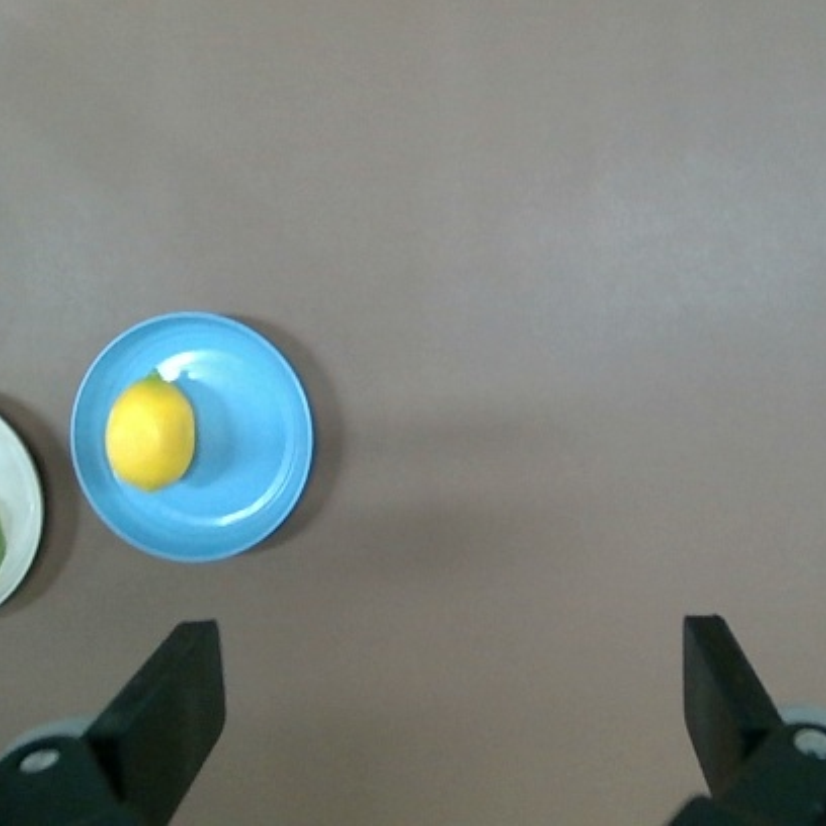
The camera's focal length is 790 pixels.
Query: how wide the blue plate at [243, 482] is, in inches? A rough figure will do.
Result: 8
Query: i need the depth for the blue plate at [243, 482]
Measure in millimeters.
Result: 635
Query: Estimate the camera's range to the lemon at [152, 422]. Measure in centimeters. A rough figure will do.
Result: 58
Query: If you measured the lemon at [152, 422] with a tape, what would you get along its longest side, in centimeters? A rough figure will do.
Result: 9
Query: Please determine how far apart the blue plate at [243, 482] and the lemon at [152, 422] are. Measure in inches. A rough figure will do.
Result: 4
